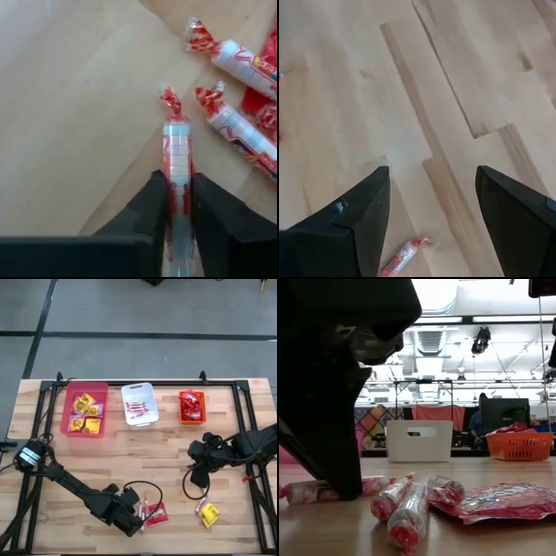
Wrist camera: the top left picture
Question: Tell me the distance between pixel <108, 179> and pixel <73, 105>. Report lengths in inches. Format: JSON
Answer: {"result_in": 1.4}

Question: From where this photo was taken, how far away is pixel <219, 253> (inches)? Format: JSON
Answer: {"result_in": 2.6}

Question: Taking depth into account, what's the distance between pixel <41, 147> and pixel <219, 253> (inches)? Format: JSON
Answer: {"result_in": 3.1}

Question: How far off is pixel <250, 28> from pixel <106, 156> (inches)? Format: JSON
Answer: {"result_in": 3.5}

